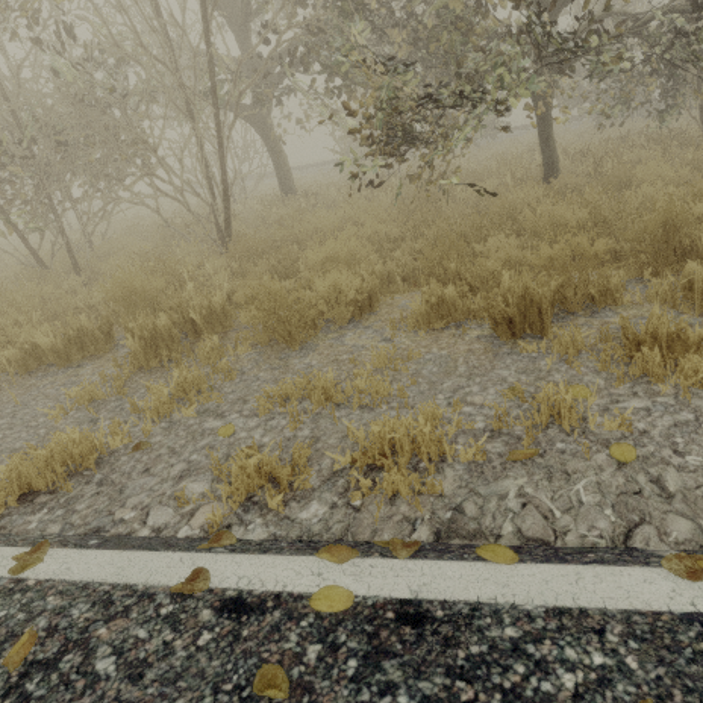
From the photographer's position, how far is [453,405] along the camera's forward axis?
276 cm

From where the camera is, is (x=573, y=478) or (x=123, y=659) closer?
(x=123, y=659)

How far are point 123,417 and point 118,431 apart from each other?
0.45m

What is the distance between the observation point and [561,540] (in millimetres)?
1803

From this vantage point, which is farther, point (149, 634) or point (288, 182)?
point (288, 182)

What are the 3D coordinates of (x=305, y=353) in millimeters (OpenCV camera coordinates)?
(-369, 4, 3980)

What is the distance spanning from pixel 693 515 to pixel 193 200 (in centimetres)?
2315

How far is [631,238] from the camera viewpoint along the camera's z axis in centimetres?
408

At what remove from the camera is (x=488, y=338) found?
3572 mm

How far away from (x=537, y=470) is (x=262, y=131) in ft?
38.2

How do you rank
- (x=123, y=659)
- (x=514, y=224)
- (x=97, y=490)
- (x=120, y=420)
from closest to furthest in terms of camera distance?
(x=123, y=659) < (x=97, y=490) < (x=120, y=420) < (x=514, y=224)

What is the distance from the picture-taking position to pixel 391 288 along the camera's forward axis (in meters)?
5.39

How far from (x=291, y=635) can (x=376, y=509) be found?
708mm

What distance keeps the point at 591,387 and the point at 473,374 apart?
2.45ft

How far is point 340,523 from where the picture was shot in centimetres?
213

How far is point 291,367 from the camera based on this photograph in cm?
378

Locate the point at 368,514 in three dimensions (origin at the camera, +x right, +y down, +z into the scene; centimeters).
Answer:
(8, 69, 215)

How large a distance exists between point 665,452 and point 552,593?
1070 mm

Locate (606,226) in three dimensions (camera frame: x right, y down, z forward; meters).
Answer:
(2.80, -1.38, 5.11)

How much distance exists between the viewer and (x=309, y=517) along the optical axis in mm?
2196

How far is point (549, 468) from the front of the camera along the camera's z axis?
7.21 feet

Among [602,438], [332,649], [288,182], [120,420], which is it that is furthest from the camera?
[288,182]

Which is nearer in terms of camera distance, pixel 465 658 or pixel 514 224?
pixel 465 658
